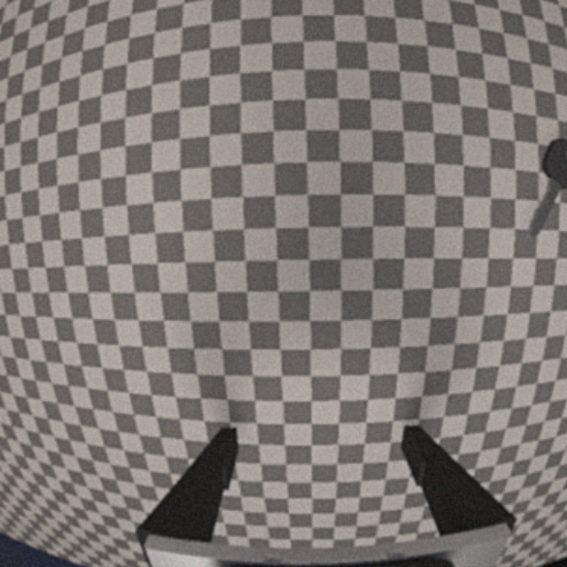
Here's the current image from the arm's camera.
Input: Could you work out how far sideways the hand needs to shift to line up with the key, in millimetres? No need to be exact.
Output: Right by 101 millimeters.
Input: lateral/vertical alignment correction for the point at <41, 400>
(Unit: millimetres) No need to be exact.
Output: Left by 154 millimeters, up by 4 millimeters.
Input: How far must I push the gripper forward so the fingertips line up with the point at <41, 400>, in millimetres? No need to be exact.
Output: 7 millimeters.
